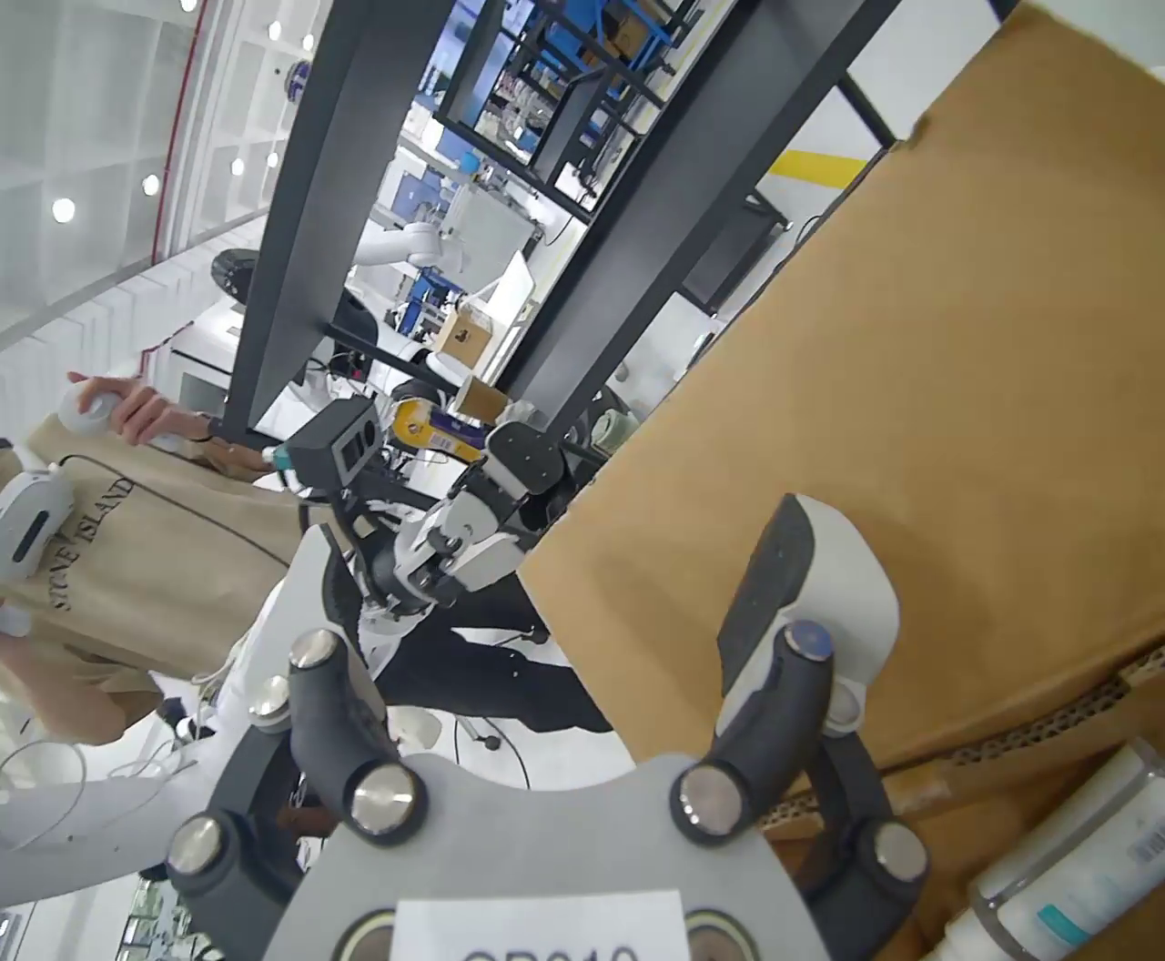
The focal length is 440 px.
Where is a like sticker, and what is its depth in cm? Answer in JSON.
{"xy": [541, 928], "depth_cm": 4.6}
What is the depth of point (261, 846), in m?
0.063
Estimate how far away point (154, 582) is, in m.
0.579
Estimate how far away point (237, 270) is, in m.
1.169
